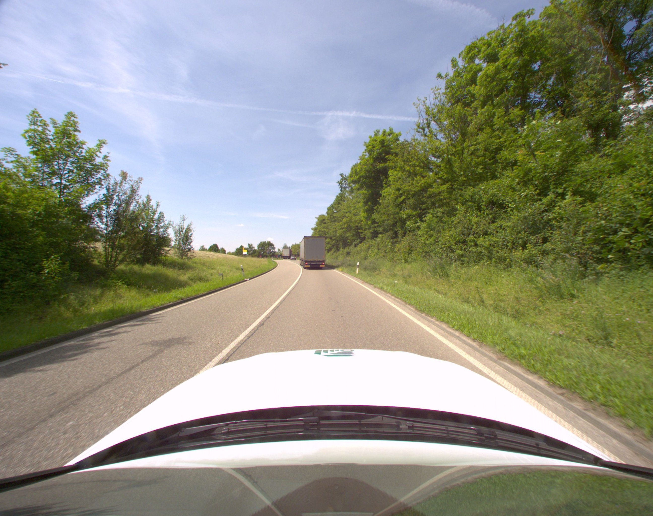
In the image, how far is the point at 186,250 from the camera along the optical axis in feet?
67.6

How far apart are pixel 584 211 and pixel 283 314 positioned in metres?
8.17

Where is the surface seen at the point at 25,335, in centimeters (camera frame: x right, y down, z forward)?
(-590, 150, 471)

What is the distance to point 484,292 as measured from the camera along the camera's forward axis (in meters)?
7.40

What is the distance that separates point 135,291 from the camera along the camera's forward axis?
10.6 meters

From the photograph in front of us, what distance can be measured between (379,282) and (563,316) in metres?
7.41

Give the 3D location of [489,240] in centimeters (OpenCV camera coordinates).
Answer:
(592, -59, 915)

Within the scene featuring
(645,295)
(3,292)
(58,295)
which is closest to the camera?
(645,295)

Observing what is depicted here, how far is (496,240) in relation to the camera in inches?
356

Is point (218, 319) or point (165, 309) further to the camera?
point (165, 309)

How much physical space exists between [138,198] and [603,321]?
18595mm

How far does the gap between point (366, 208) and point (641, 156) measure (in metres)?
27.1

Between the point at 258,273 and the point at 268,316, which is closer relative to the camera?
the point at 268,316

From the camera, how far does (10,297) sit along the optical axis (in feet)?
22.4

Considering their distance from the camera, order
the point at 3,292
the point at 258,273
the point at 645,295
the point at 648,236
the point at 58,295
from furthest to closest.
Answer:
the point at 258,273 > the point at 58,295 > the point at 3,292 > the point at 648,236 > the point at 645,295

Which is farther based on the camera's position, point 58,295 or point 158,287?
point 158,287

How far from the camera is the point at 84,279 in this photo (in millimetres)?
10166

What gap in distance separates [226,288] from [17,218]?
298 inches

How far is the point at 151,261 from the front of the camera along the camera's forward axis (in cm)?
1559

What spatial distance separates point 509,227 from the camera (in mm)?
8605

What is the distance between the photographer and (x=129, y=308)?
23.9 feet

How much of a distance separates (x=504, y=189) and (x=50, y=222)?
17.3 metres

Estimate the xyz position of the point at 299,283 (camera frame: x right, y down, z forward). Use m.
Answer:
(-1.86, 1.56, 14.57)
